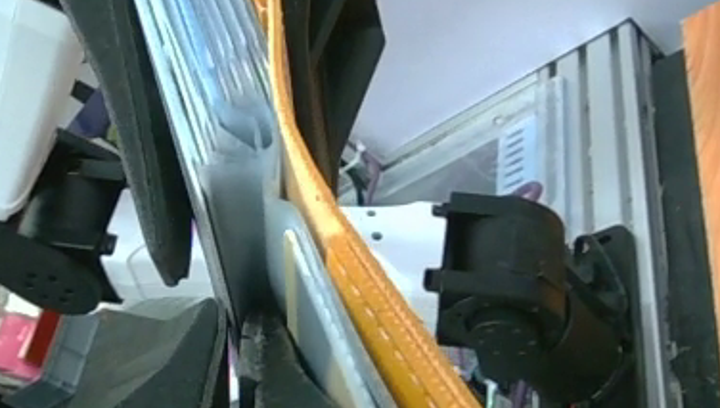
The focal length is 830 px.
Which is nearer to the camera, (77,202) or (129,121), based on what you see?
(129,121)

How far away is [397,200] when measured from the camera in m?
0.81

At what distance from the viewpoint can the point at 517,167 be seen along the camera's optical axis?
70.0cm

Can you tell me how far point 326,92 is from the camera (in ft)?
0.67

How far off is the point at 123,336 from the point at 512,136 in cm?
304.0

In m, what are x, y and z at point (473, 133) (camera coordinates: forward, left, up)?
(0.774, -0.102, 0.065)

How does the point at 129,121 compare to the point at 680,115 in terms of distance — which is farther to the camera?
the point at 680,115

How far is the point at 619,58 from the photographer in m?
0.69

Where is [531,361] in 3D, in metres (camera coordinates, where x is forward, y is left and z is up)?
(0.466, -0.093, -0.087)

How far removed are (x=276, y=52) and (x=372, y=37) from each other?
0.10m

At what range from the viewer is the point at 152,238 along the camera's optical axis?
166 mm

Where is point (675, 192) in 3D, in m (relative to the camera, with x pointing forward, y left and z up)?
(0.584, -0.212, 0.008)

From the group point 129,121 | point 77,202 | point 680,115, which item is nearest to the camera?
point 129,121

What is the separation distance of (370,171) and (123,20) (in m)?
0.69

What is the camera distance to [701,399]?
491 millimetres

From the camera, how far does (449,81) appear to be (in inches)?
30.62

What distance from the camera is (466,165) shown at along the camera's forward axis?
2.484ft

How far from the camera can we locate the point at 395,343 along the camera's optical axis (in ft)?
0.33

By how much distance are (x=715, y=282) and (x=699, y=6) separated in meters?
0.28

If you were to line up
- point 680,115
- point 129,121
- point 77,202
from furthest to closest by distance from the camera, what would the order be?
point 680,115, point 77,202, point 129,121

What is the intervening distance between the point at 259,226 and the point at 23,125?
0.31 meters

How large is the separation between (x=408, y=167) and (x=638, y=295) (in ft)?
1.06
